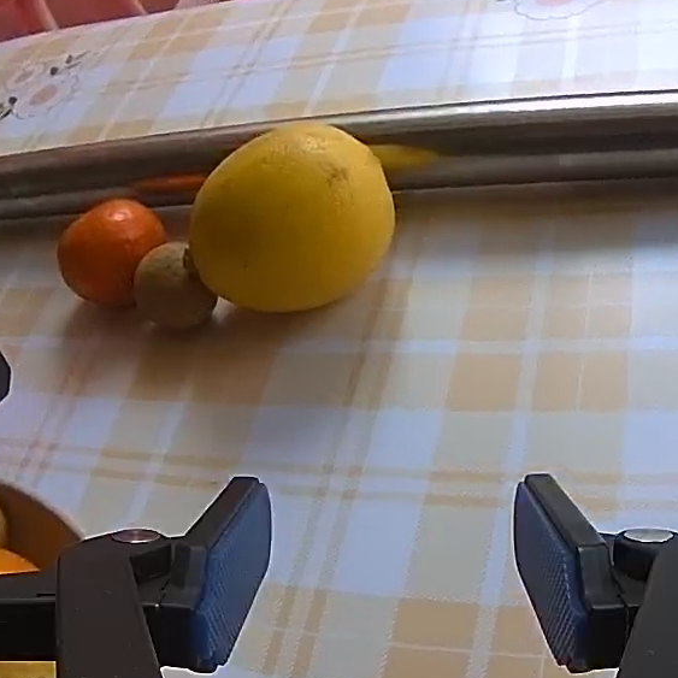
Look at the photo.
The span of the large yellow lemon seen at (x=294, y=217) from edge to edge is 61 millimeters.
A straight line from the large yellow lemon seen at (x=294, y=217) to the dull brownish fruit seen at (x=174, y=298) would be 56 millimeters long.
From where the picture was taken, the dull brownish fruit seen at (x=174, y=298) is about 282 millimeters away.
